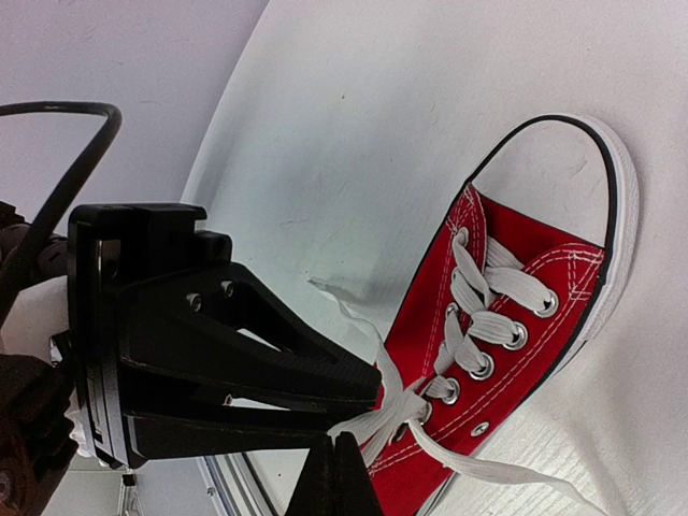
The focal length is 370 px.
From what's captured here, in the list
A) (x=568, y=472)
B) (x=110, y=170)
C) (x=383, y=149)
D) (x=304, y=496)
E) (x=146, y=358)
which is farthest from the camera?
(x=110, y=170)

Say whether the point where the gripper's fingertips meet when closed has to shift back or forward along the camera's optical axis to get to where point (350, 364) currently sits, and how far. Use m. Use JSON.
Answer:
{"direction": "forward", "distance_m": 0.024}

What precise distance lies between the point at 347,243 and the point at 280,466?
0.197m

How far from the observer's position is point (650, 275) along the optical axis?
116 mm

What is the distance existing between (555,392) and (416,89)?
20.6cm

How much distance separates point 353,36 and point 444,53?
4.77 inches

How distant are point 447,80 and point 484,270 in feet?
0.471

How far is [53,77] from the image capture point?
40.3 cm

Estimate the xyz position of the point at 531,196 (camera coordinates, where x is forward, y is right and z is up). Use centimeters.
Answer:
(12.3, 7.2, 2.3)

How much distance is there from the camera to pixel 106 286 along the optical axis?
0.101m

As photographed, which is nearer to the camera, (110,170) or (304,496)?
(304,496)

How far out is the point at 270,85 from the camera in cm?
41.3

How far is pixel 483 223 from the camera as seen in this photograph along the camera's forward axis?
14.2cm

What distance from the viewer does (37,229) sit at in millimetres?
89

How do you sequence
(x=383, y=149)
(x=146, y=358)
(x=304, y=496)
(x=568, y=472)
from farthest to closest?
(x=383, y=149) > (x=568, y=472) > (x=146, y=358) > (x=304, y=496)

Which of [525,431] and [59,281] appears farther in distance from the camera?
[525,431]

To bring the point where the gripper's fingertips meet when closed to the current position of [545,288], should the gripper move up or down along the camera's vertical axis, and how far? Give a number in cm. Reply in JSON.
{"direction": "up", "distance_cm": 4.1}

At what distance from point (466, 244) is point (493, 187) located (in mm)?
26

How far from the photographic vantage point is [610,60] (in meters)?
0.134

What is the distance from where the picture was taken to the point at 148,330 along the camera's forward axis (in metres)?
0.094

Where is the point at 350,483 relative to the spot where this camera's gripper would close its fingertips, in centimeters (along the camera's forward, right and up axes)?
(-2.6, 0.1, 0.4)

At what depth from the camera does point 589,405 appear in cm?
12.7

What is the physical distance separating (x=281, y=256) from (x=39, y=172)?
18.86 inches

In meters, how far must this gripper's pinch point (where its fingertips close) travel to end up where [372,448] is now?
0.042

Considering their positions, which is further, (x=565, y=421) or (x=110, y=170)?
(x=110, y=170)

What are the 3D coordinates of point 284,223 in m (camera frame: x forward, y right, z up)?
(0.331, -0.047, 0.032)

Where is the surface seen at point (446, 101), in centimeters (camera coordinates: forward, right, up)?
(21.3, 7.0, 10.0)
